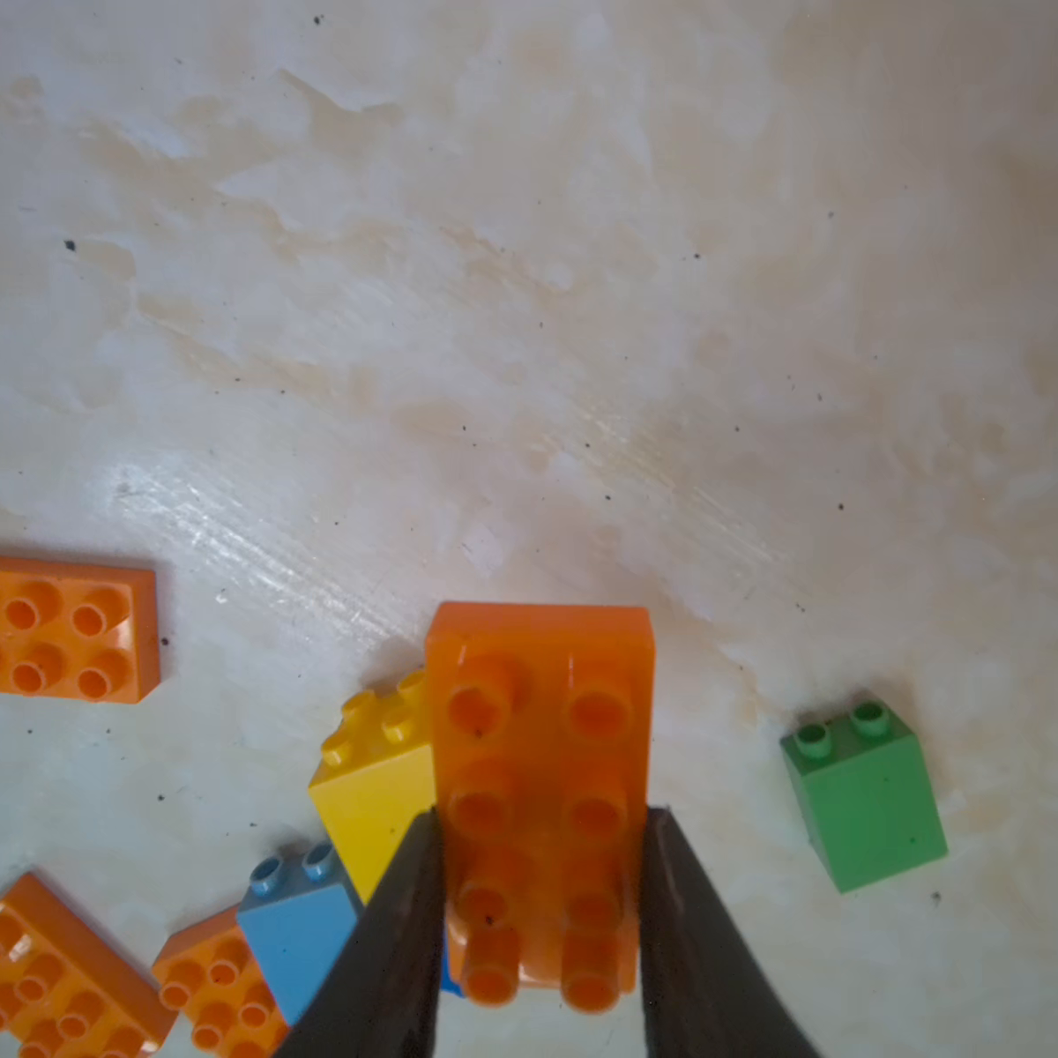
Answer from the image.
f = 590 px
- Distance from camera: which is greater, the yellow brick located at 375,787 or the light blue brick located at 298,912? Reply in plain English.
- The light blue brick, I'd say.
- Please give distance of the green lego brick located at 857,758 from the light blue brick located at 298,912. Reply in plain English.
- Best guess: 6.2 in.
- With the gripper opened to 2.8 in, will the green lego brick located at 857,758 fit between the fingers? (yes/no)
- Yes.
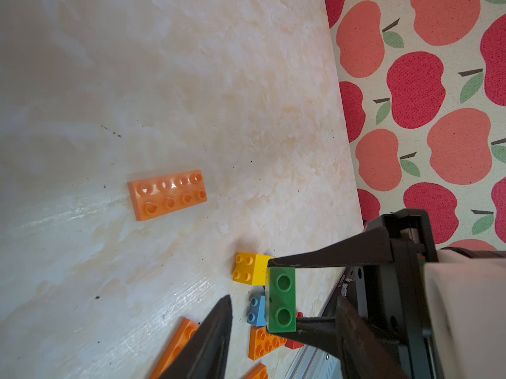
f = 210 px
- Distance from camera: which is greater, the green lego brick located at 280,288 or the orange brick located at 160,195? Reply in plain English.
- The orange brick, I'd say.
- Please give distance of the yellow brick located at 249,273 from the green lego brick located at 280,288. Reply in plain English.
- Best guess: 5.0 in.
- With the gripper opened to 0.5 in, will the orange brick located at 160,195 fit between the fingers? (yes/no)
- No.
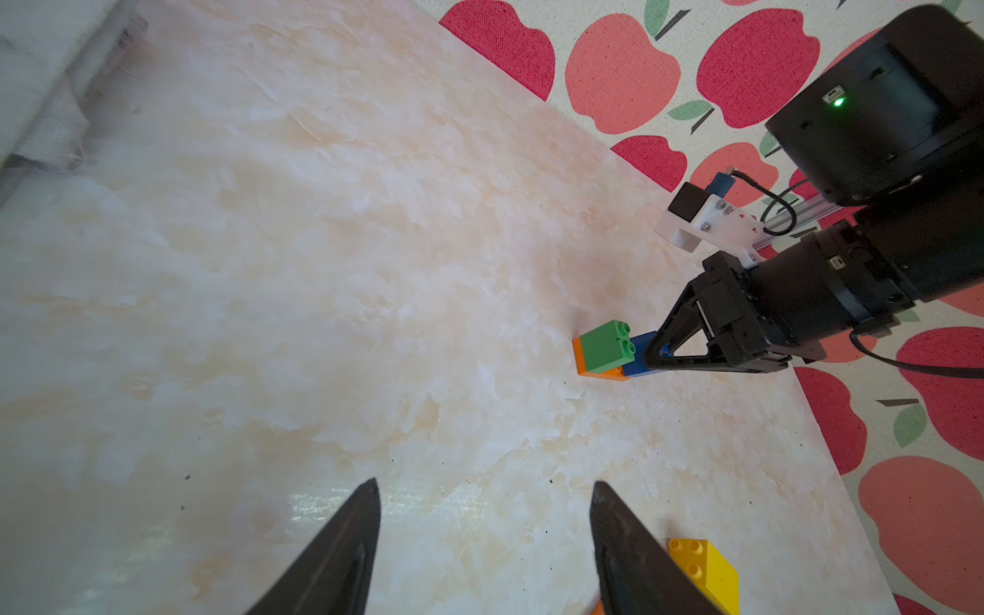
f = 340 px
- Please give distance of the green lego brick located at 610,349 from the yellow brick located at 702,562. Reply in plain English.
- Best guess: 6.3 in.
